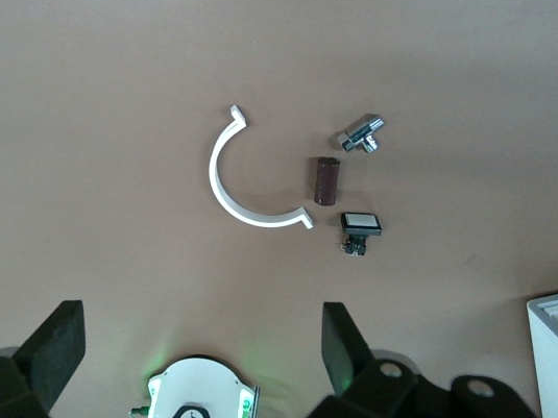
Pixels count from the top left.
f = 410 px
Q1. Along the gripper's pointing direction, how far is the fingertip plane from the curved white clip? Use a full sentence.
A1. The forward distance from the fingertips along the gripper's axis to the curved white clip is 0.406 m.

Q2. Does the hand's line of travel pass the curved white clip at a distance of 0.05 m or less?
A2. no

